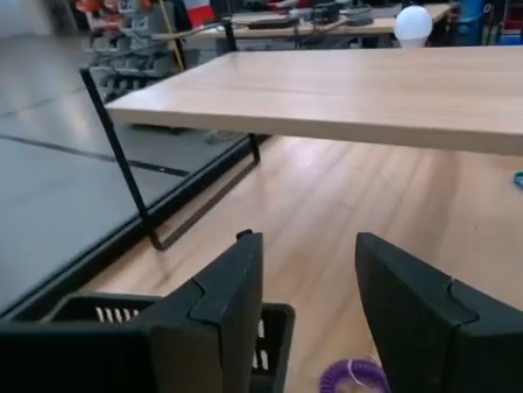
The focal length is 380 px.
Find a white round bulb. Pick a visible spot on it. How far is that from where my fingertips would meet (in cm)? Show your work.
Where the fingertips would meet: at (311, 252), depth: about 11.0 cm
White round bulb: at (415, 23), depth: about 58.5 cm
Forward = object depth - fingertip depth = 58.5 - 11.0 = 47.5 cm
Right of the fingertips: about 20.6 cm
Down from the fingertips: about -27.2 cm
Distance = sqrt(forward^2 + right^2 + down^2) = sqrt(47.5^2 + 20.6^2 + (-27.2)^2) = 58.5 cm
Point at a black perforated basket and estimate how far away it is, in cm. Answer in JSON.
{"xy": [83, 307], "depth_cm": 25.2}
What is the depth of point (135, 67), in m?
2.886
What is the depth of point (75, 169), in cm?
261.9
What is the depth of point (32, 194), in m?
2.362
